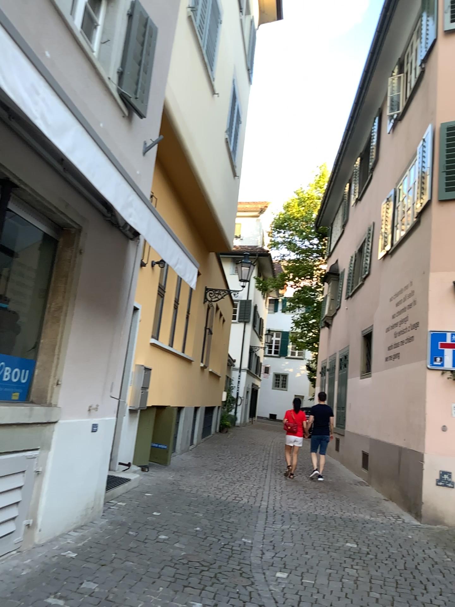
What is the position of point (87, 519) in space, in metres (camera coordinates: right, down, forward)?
(-1.34, 2.14, 4.85)

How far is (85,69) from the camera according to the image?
4.14 m

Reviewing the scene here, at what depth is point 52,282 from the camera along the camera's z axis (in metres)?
4.34

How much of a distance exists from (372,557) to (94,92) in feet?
16.4

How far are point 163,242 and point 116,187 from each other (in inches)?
38.0

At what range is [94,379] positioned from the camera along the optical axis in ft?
16.0

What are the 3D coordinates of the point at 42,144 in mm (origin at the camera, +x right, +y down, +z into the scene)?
(-1339, -1108, 3670)

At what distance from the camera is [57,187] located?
13.3ft

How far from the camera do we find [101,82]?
450cm

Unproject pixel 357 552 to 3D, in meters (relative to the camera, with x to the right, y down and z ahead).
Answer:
(1.29, 2.51, 4.97)

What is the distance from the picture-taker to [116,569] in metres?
3.77

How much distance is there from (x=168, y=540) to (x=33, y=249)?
2.94 m

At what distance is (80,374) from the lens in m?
4.57

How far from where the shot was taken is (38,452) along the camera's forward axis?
12.8ft

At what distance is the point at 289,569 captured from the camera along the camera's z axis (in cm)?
431
